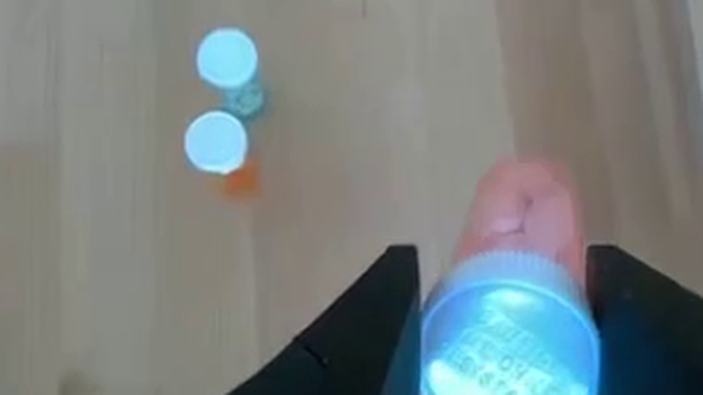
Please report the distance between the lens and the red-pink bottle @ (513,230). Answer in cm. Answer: Approx. 10.6 centimetres.
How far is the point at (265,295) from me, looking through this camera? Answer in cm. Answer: Approx. 37.7 centimetres.
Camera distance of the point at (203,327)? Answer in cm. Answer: Approx. 37.3 centimetres.
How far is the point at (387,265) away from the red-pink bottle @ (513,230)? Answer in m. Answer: Approx. 0.020 metres.
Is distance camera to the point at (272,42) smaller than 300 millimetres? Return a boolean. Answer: False
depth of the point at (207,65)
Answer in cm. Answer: Approx. 34.1 centimetres.
